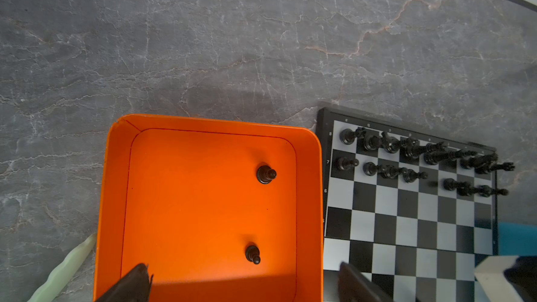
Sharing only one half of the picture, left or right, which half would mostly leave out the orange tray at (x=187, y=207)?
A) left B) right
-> B
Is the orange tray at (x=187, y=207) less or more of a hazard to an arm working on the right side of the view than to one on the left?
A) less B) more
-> A
